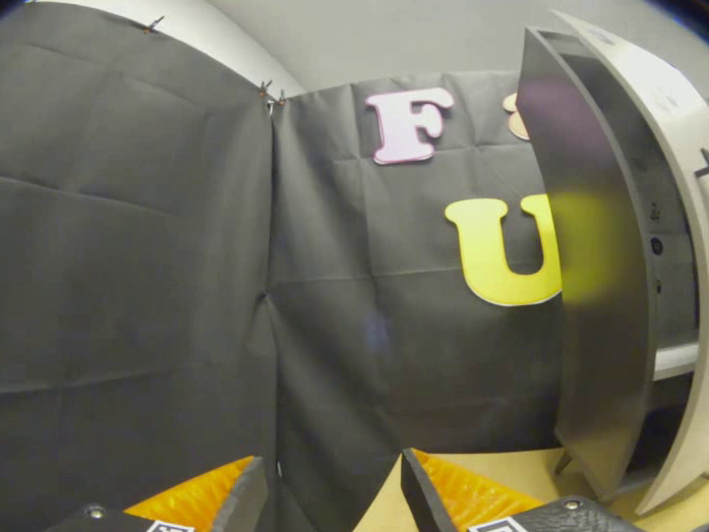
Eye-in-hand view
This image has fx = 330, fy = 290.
The distance from the camera to the spot at pixel [264, 104] comes out to 112cm.
The camera depth at the spot at pixel [449, 66] is 209cm.
The camera depth at the spot at pixel [176, 103] is 70cm.
The vector from the spot at pixel [133, 248] to the spot at pixel [322, 324] has a length of 53cm.
The spot at pixel [133, 248] has a depth from the camera of 55cm.
Between the spot at pixel [452, 191] and the spot at pixel [189, 304], the one that lies farther from the camera is the spot at pixel [452, 191].
The z-distance from the camera to the spot at pixel [322, 324] is 87cm.
The vector from the spot at pixel [189, 304] to the spot at pixel [452, 191] has a length of 76cm.
